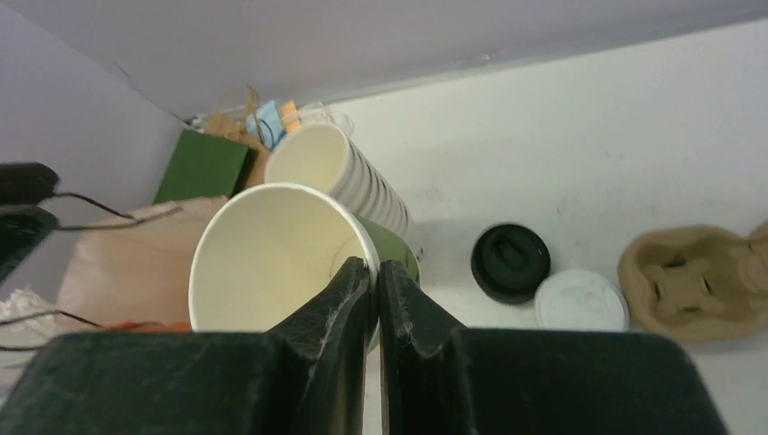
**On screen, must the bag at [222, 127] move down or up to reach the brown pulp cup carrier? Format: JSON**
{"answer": "down"}

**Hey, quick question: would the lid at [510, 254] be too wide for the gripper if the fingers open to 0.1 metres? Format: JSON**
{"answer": false}

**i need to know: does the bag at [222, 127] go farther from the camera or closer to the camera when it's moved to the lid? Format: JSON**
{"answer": "closer"}

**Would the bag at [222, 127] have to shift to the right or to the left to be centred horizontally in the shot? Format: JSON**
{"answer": "right"}

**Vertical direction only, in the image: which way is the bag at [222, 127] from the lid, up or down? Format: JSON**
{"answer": "up"}

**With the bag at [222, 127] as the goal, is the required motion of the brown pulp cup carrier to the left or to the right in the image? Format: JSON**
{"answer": "left"}

